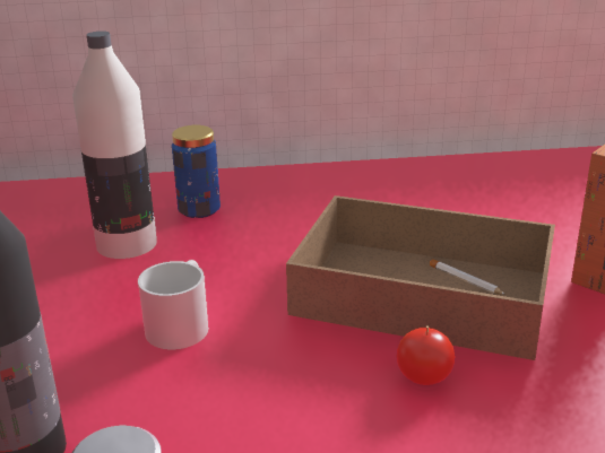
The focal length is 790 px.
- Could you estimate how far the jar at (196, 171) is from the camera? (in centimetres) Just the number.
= 119.6
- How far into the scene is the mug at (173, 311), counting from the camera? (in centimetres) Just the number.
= 91.2
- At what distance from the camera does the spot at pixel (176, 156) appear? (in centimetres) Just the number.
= 119.4
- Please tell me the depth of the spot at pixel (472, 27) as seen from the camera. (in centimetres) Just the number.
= 140.2
